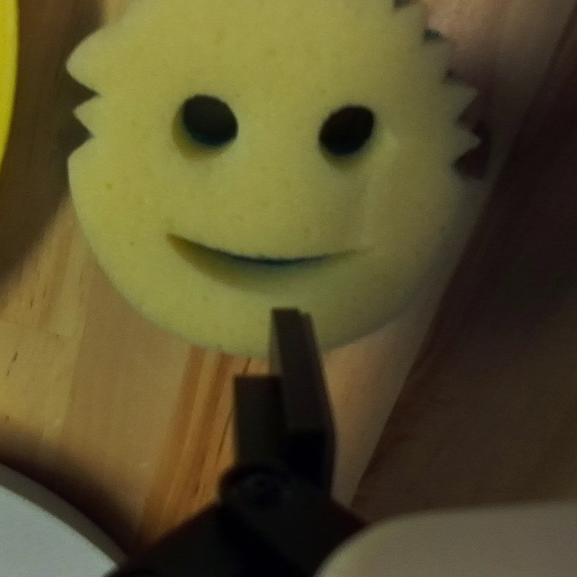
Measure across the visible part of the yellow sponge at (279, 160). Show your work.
True size ≈ 9.0 cm
Opposite edges: (70, 160), (455, 160)
Size in pixels = 455 − 70 = 385 px
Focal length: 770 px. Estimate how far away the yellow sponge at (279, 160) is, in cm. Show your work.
Distance = focal length × true size / size in pixels = 770 × 9.0 / 385 = 18.0 cm
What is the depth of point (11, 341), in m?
0.252
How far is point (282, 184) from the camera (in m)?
0.182
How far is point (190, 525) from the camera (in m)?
0.106
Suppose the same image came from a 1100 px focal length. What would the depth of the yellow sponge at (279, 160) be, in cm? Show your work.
Distance = focal length × true size / size in pixels = 1100 × 9.0 / 385 = 25.7 cm
